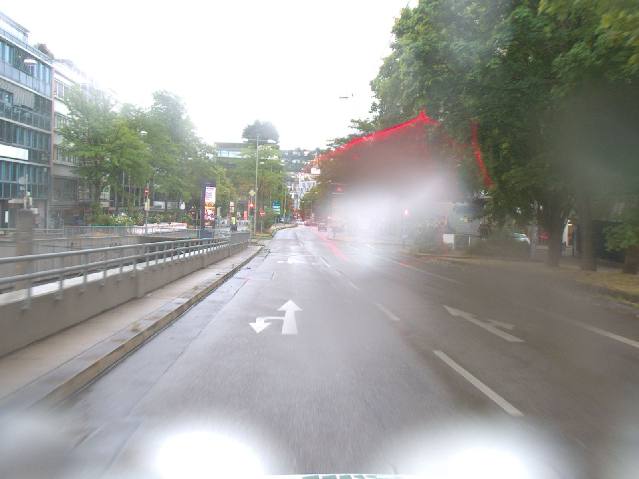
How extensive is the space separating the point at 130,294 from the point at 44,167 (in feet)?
181

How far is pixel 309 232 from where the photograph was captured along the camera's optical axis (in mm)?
78867

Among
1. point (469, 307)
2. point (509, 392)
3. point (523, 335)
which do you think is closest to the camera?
point (509, 392)

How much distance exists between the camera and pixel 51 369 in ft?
19.7

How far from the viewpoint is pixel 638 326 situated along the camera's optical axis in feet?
36.5

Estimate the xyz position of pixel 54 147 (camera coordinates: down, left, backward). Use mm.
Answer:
(-8700, 26400, -64086)

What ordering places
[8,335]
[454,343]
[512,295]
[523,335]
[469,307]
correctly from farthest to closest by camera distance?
[512,295] > [469,307] > [523,335] > [454,343] > [8,335]

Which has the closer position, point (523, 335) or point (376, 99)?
point (523, 335)

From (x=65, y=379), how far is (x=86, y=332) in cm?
248

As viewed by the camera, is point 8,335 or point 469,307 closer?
point 8,335

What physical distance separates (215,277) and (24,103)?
46.3m

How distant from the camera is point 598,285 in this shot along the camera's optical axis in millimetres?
17237

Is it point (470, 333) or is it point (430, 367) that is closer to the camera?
point (430, 367)

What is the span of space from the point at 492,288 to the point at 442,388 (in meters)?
12.6

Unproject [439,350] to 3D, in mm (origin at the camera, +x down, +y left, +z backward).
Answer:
(1361, -1535, -8284)

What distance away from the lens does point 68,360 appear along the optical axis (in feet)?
21.2

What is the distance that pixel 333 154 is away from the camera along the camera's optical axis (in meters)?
78.8

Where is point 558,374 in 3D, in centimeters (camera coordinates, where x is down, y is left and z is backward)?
(140, -262, -705)

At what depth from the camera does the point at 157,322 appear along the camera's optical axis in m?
9.50

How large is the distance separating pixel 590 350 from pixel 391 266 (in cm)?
1999

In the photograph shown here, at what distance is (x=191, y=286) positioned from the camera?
49.4 feet

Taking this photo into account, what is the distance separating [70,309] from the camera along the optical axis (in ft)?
28.3

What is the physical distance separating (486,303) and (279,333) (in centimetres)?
656
